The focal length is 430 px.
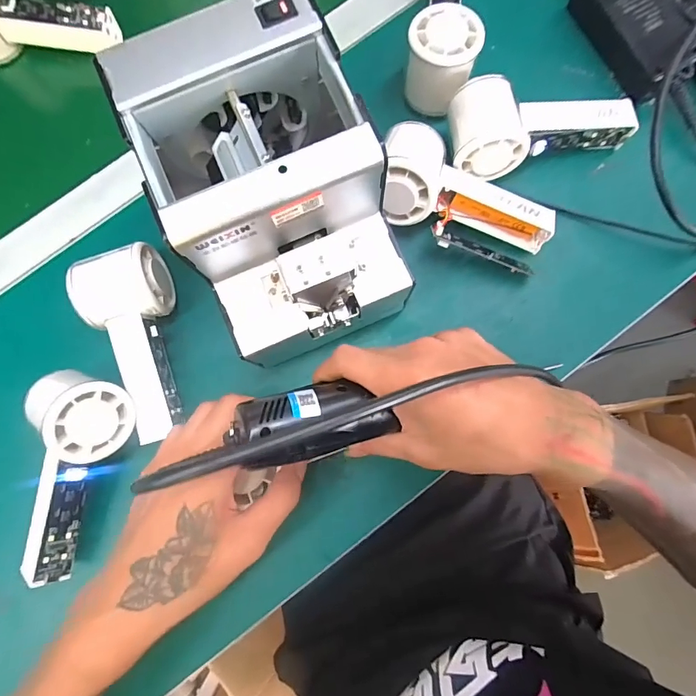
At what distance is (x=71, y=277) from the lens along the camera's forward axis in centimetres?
31.6

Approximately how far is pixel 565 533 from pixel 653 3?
1.779 ft

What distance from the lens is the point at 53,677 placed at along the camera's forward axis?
0.221 metres

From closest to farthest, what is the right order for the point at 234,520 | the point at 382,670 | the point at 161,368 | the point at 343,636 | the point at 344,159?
1. the point at 344,159
2. the point at 234,520
3. the point at 161,368
4. the point at 382,670
5. the point at 343,636

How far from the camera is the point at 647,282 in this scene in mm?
357

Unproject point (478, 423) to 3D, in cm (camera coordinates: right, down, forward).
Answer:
(6.9, 4.0, 22.7)

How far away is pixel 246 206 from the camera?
8.92 inches

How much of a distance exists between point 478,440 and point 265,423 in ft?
0.370

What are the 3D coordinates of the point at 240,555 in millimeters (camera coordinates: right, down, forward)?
(-62, 119, 248)

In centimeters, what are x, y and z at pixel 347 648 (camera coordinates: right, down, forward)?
(0.0, 28.6, 41.1)

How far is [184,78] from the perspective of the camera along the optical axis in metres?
0.232

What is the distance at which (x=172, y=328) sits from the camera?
36.5 cm

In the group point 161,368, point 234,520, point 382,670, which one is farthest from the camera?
point 382,670

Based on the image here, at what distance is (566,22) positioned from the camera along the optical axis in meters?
0.397

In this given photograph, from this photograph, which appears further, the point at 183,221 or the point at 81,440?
the point at 81,440

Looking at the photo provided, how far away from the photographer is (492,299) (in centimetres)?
35.7

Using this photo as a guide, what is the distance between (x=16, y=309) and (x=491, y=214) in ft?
1.383

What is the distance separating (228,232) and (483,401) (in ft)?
0.536

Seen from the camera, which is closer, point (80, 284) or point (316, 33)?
point (316, 33)

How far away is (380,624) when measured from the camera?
418mm
